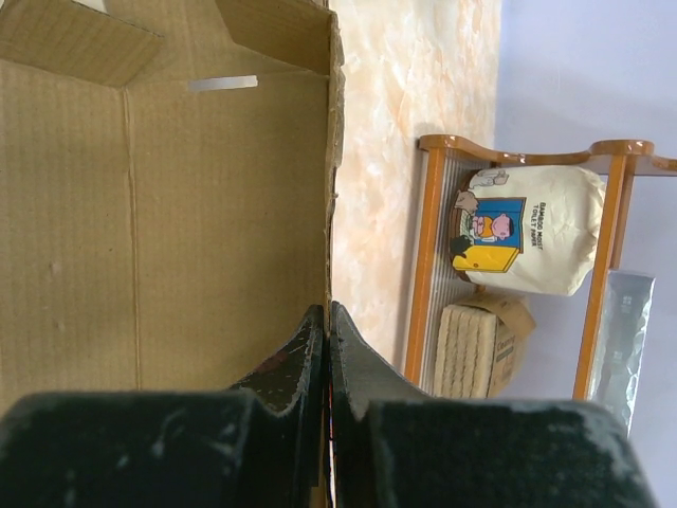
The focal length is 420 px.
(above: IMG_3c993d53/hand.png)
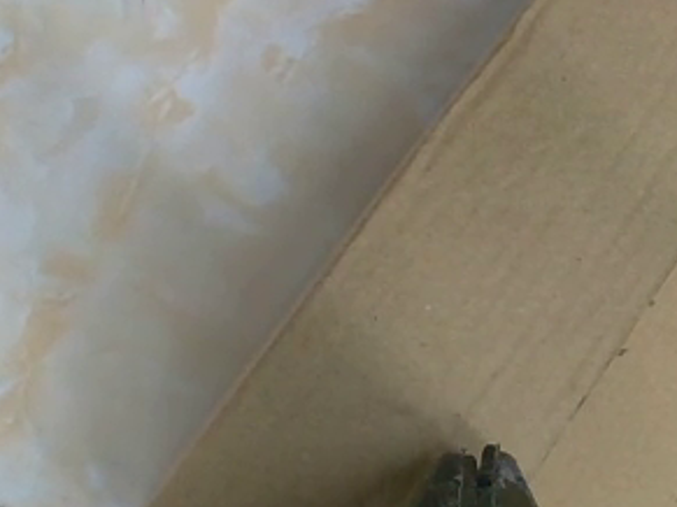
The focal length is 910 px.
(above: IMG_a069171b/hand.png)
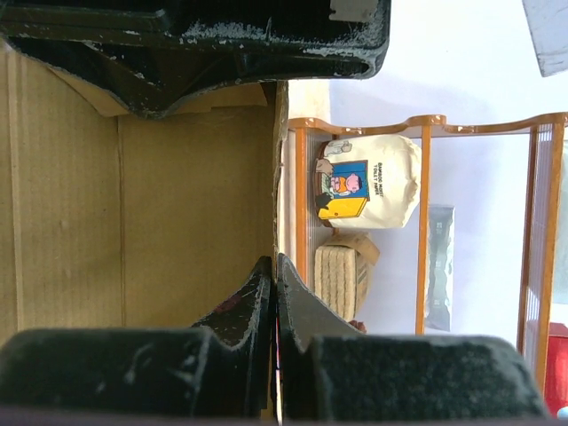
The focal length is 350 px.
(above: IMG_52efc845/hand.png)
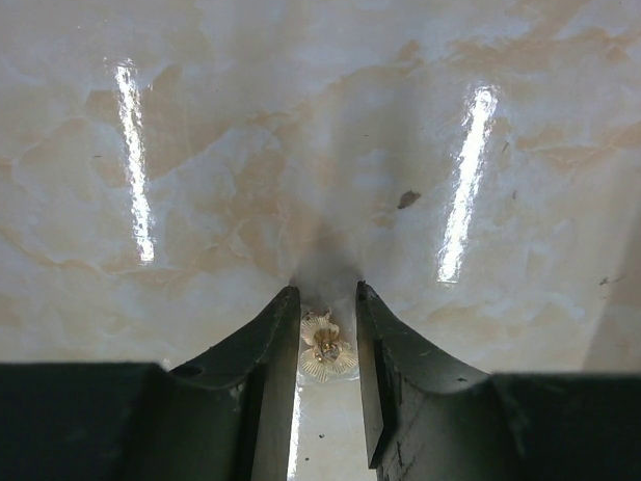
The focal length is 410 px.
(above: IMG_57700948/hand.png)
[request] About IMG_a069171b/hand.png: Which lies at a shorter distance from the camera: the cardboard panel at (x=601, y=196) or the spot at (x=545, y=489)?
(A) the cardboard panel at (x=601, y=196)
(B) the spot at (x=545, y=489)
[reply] (A) the cardboard panel at (x=601, y=196)
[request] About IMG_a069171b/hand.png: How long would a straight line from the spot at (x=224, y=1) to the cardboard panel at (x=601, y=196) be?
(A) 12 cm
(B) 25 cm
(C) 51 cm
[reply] (A) 12 cm
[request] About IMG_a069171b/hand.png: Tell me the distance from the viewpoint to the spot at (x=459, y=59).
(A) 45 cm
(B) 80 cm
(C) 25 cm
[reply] (C) 25 cm
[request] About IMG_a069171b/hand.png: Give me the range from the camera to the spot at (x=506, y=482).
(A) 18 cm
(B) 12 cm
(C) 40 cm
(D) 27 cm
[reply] (B) 12 cm
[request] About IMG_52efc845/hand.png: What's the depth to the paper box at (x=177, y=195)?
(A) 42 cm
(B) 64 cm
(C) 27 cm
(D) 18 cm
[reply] (D) 18 cm
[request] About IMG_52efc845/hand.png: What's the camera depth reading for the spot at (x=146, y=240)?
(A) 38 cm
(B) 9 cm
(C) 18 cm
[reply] (C) 18 cm
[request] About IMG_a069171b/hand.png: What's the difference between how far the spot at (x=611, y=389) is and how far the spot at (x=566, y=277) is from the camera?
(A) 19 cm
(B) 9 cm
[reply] (B) 9 cm
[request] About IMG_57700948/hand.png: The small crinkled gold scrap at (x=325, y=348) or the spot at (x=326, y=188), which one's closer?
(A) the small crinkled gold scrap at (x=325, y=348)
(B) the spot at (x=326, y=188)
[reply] (B) the spot at (x=326, y=188)
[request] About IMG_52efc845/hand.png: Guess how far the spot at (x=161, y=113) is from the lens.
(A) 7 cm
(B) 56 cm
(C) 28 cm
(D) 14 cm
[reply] (D) 14 cm
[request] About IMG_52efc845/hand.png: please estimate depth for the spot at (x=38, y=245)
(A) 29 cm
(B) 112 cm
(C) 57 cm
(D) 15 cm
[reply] (D) 15 cm
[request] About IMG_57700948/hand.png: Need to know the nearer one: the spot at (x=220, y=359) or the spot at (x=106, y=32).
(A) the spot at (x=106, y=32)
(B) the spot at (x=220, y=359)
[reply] (B) the spot at (x=220, y=359)
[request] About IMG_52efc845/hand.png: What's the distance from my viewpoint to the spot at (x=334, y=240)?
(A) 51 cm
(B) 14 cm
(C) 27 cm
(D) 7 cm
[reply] (A) 51 cm
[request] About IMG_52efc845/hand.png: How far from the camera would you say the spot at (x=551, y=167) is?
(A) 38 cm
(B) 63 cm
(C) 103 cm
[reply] (A) 38 cm
